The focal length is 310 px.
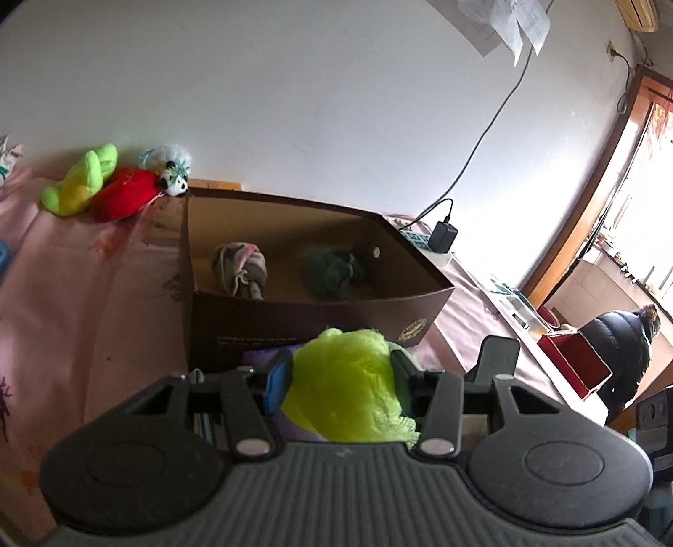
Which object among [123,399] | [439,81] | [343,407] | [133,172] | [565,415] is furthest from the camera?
[439,81]

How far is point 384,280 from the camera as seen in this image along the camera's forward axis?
0.505 meters

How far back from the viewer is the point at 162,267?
1.195 feet

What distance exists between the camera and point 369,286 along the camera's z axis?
52.8cm

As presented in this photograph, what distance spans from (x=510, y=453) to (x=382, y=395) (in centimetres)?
6.7

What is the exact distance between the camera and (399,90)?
632mm

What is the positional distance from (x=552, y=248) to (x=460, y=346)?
4.480ft

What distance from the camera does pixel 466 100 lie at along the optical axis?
2.327ft

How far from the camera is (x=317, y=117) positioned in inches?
23.92

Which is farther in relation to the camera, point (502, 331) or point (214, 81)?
point (502, 331)

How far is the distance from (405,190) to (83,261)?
763 mm

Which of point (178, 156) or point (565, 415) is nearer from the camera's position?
point (565, 415)

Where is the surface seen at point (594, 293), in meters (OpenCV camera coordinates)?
(2.203, 0.115, 2.139)

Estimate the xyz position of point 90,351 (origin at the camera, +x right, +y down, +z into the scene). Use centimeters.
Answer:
(-26.0, 7.3, 23.8)

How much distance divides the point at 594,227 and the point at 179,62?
2.138m

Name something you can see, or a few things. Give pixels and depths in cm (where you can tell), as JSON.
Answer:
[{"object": "green-yellow plush", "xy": [80, 181]}, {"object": "grey-pink plush", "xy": [242, 269], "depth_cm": 35.9}, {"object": "power strip", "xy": [429, 244]}, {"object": "small panda", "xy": [177, 181], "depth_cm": 48.2}, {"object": "red case", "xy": [576, 362]}, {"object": "red plush", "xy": [124, 196], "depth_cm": 38.9}]

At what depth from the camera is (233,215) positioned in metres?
0.390

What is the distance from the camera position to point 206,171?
581mm
